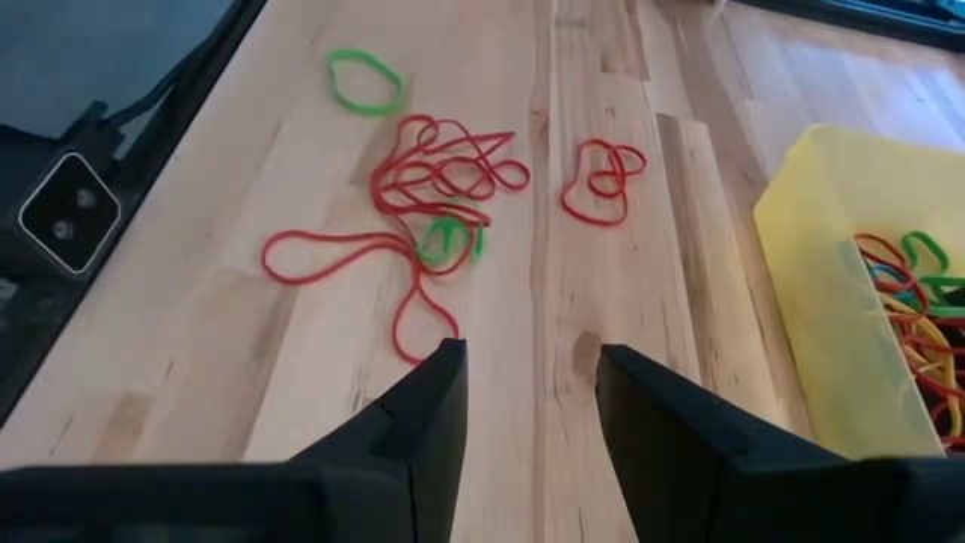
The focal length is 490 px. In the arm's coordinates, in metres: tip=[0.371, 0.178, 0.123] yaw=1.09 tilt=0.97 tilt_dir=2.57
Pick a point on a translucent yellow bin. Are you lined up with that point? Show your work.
Translucent yellow bin: at (860, 181)
Where the gripper would land if lowered straight down: (476, 483)
Gap right in the image ≈ 0.260 m
Gap up in the image ≈ 0.195 m
Image right, in the arm's axes = (cos(yaw), sin(yaw)) = (cos(1.09), sin(1.09)) = (0.462, 0.887)
Image up, in the arm's axes = (-sin(yaw), cos(yaw)) = (-0.887, 0.462)
Move = gap right · image right + gap up · image up = 0.260 · (0.462, 0.887) + 0.195 · (-0.887, 0.462) = (-0.053, 0.321) m
New position = tip + move = (0.371, 0.178) + (-0.053, 0.321) = (0.318, 0.499) m
Distance to move = √((-0.053)² + 0.321²) = 0.325 m
Lined up (within 0.02 m)? 0.325 ≥ 0.02, so no
